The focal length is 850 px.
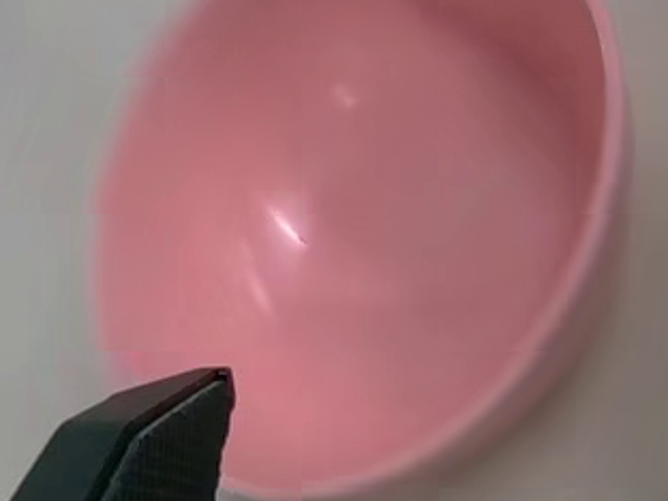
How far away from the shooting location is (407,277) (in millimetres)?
222

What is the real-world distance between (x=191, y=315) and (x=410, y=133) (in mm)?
75

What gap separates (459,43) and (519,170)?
1.47 inches

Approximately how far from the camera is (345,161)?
239mm

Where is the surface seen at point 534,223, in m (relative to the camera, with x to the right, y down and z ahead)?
(0.048, -0.006, 0.202)

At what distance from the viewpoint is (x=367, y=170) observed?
236 mm

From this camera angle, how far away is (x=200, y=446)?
9.3cm

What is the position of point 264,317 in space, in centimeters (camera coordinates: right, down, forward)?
(-1.8, 1.9, 23.4)

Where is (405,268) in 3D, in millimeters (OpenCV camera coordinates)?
(19, 5, 223)

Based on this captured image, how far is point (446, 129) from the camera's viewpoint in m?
0.225

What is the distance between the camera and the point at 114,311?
21.5 centimetres

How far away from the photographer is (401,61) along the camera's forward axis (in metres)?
0.231

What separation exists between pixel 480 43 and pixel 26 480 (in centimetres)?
17.1

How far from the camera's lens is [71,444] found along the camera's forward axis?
3.06 inches

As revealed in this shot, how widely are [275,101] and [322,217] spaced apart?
0.113 feet

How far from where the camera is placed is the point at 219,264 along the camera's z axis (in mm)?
236
